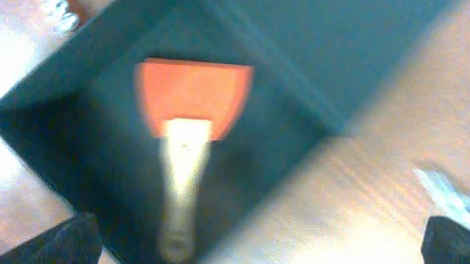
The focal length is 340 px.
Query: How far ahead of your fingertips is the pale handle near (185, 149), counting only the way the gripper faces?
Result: 0.189 m.
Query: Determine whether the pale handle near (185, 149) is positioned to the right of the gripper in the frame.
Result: Nope.
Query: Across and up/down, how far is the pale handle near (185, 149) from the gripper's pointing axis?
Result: 0.070 m left, 0.087 m down.
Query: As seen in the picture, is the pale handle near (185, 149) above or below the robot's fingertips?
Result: Above.
